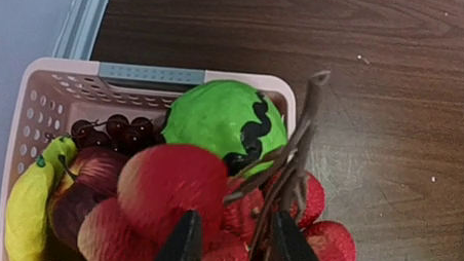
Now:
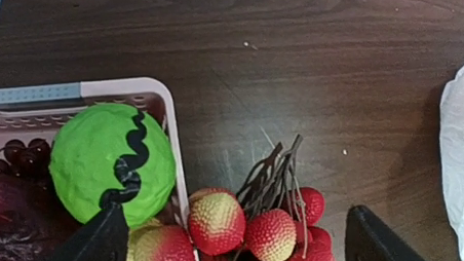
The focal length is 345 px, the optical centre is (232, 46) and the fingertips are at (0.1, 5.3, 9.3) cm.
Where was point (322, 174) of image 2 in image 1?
[409, 197]
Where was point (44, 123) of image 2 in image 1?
[151, 103]
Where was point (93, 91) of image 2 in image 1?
[217, 78]
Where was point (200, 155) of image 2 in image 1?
[300, 158]
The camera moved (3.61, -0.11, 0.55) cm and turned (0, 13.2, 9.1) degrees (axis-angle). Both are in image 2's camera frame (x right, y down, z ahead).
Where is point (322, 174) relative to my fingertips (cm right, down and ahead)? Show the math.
In image 1: (409, 197)
Lens distortion: too large to triangulate
Depth ≈ 31.6 cm
Right of the camera ≈ 8.9 cm
Down from the camera ≈ 12.5 cm
From the fingertips = (right, down, depth) − fingertips = (8.9, 12.5, 31.6) − (0.1, 5.3, 9.3) = (8.8, 7.2, 22.3) cm
Between the fingers? no
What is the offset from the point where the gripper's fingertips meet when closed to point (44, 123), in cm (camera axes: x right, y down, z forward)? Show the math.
In image 1: (151, 103)
Lens distortion: too large to triangulate
Depth ≈ 26.1 cm
Right of the camera ≈ -16.1 cm
Down from the camera ≈ 6.6 cm
From the fingertips = (right, down, depth) − fingertips = (-16.1, 6.6, 26.1) − (0.1, 5.3, 9.3) = (-16.2, 1.3, 16.8) cm
Between the fingers? no
